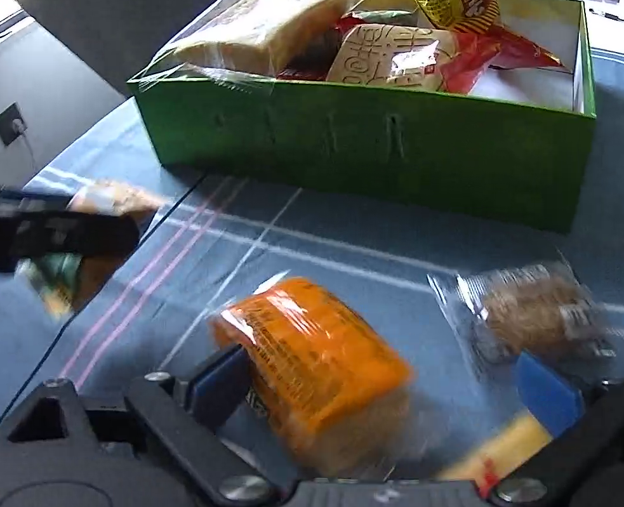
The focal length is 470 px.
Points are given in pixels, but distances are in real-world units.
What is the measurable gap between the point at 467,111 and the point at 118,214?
0.15 metres

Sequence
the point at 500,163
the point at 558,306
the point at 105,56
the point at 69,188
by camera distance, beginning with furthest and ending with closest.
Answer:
the point at 105,56
the point at 69,188
the point at 500,163
the point at 558,306

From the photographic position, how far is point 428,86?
0.746 feet

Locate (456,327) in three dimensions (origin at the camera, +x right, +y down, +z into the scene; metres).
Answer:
(0.058, 0.031, 0.185)

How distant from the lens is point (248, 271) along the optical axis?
0.756 feet

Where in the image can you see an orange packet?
(314, 362)

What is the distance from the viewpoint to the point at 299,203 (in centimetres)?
26.1

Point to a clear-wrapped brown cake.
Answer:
(543, 313)

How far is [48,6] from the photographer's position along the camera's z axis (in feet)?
2.19

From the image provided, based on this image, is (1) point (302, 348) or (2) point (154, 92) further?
(2) point (154, 92)

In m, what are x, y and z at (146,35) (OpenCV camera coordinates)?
(-0.296, -0.364, 0.714)

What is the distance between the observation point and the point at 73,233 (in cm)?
15.5

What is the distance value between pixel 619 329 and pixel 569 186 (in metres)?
0.07

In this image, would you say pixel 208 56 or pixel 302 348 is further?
pixel 208 56

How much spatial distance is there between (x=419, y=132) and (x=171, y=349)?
15.0cm

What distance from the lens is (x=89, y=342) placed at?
21.7 centimetres

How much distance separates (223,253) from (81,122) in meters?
1.22

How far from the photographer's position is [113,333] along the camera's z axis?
0.22 m

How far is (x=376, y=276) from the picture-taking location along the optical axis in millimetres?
213

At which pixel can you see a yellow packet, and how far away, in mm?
[505, 445], 126 mm
